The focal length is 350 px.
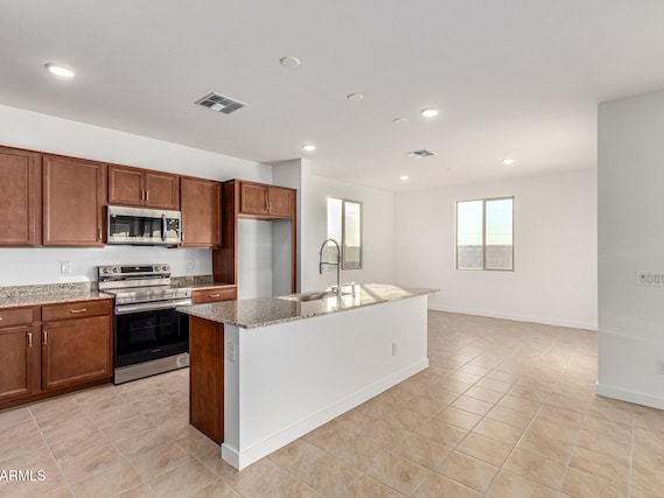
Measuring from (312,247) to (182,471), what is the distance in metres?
4.39

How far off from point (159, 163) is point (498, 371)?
15.5ft

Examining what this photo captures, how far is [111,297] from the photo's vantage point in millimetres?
3571

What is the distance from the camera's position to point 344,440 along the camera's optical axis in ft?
8.27

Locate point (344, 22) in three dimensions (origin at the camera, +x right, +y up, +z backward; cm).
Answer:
(8, 136, -213)

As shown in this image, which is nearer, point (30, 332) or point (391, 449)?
point (391, 449)

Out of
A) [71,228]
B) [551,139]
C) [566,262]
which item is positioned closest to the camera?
[71,228]

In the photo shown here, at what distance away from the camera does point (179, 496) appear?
196 centimetres

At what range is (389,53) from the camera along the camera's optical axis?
8.02 feet

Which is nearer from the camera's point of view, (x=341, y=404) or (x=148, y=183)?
(x=341, y=404)

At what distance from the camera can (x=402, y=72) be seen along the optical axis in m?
2.71

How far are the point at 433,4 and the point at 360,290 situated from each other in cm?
253

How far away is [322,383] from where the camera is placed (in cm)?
278

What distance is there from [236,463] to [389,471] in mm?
946

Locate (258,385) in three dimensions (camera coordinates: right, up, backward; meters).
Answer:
(-0.48, -0.89, -2.32)

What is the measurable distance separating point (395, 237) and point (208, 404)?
6.55 m

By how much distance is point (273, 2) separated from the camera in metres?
1.96

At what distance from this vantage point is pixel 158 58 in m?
2.55

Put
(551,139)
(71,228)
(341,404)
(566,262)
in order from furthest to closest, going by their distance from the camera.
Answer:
(566,262) > (551,139) > (71,228) > (341,404)

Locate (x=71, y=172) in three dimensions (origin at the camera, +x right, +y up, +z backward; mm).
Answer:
(-2579, 763, -3547)

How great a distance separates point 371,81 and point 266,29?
97cm

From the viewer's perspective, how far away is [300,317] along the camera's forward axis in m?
2.40

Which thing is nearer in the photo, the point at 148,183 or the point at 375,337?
the point at 375,337
